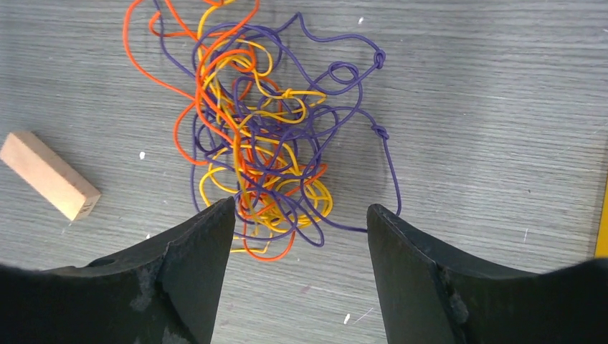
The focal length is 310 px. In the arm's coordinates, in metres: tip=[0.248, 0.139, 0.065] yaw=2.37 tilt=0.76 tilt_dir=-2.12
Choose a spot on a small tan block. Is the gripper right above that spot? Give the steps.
Small tan block: at (26, 154)
Spot straight below the gripper: (317, 188)
Gap right in the picture: about -0.212 m
Gap up in the picture: about 0.018 m
Picture right, in the arm's axes = (cos(yaw), sin(yaw)) = (cos(2.37), sin(2.37)) = (-0.717, 0.697)
Picture up, in the arm's axes = (-sin(yaw), cos(yaw)) = (-0.697, -0.717)
Move = gap right * picture right + gap up * picture up = -0.212 * (-0.717, 0.697) + 0.018 * (-0.697, -0.717) = (0.139, -0.161) m
New position = tip + move = (0.248, 0.139) + (0.139, -0.161) = (0.387, -0.022) m
Length of the move = sqrt(0.139^2 + (-0.161)^2) = 0.213 m
Lined up (within 0.02 m)? 0.213 >= 0.02, so no
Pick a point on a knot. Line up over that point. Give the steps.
Knot: at (378, 129)
Spot straight below the gripper: (317, 188)
Gap right in the picture: about 0.037 m
Gap up in the picture: about 0.037 m
Picture right, in the arm's axes = (cos(yaw), sin(yaw)) = (cos(2.37), sin(2.37)) = (-0.717, 0.697)
Picture up, in the arm's axes = (-sin(yaw), cos(yaw)) = (-0.697, -0.717)
Move = gap right * picture right + gap up * picture up = 0.037 * (-0.717, 0.697) + 0.037 * (-0.697, -0.717) = (-0.052, -0.001) m
New position = tip + move = (0.248, 0.139) + (-0.052, -0.001) = (0.196, 0.138) m
Length of the move = sqrt((-0.052)^2 + (-0.001)^2) = 0.052 m
Lined up before moving (within 0.02 m)? 0.052 >= 0.02, so no
